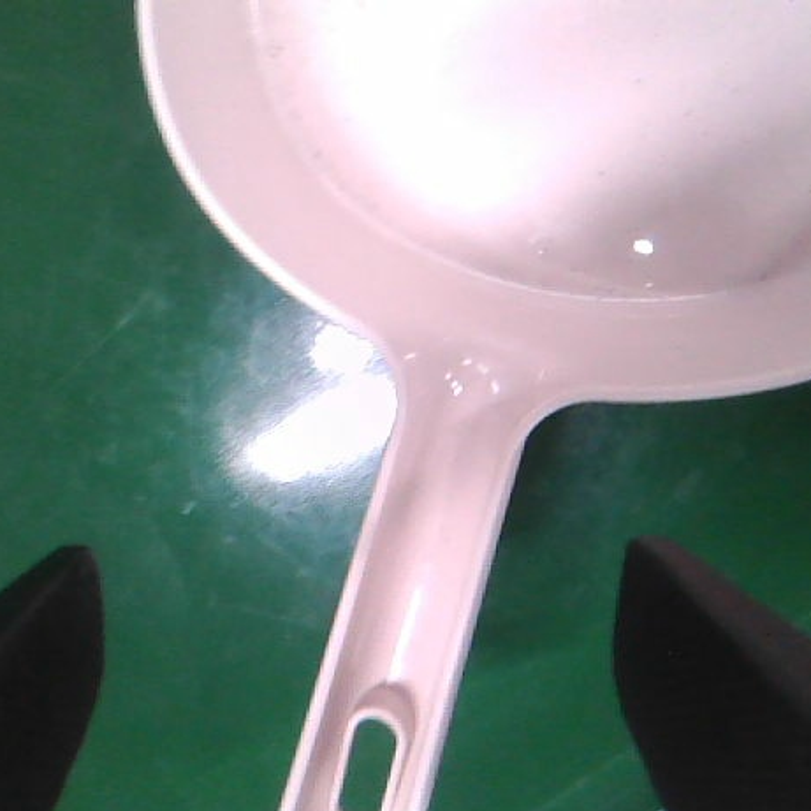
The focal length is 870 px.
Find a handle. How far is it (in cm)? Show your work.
Location: (396, 650)
Opposite edges: (344, 593), (472, 627)
Apparent span = √((472 - 344)² + (627 - 593)²) = 132 px
Physical span ≈ 2.8 cm
Depth = focal length · physical span / apparent span = 870 · 2.8 / 132 = 18.5 cm
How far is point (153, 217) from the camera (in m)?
0.273
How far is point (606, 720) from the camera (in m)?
0.262
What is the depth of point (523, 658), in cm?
26.6
